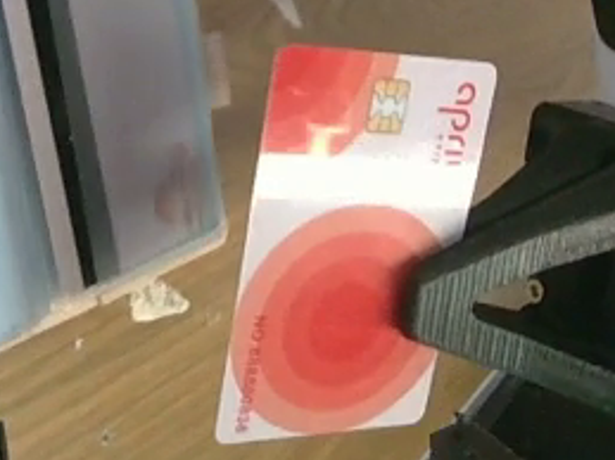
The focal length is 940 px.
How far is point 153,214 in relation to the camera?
24.5cm

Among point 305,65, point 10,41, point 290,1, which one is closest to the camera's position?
point 305,65

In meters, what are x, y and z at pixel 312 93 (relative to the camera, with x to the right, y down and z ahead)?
(0.001, -0.027, 0.181)

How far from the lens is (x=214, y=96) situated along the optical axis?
0.938 feet

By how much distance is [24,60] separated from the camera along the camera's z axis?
0.672 feet

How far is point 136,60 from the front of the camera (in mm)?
235

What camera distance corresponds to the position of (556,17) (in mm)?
598

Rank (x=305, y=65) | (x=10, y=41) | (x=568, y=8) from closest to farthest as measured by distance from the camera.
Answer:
(x=305, y=65), (x=10, y=41), (x=568, y=8)

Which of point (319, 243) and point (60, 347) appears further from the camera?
point (60, 347)

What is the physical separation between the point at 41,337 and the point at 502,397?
32.4 cm

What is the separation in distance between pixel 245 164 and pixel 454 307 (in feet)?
0.373

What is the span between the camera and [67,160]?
0.218m

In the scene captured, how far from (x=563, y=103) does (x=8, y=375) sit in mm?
164

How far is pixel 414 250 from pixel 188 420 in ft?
0.359

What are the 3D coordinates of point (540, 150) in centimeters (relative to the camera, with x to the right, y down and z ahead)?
(6.4, -2.2, 26.4)

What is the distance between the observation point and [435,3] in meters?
0.431

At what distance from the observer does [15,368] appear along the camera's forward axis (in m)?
0.221

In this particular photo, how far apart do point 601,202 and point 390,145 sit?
0.182 feet

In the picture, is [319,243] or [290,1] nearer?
[319,243]

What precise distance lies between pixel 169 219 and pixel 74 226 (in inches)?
1.39

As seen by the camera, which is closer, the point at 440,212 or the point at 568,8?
the point at 440,212

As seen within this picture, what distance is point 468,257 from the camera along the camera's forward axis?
207mm

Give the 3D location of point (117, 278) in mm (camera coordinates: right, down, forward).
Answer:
(-49, 12, 236)
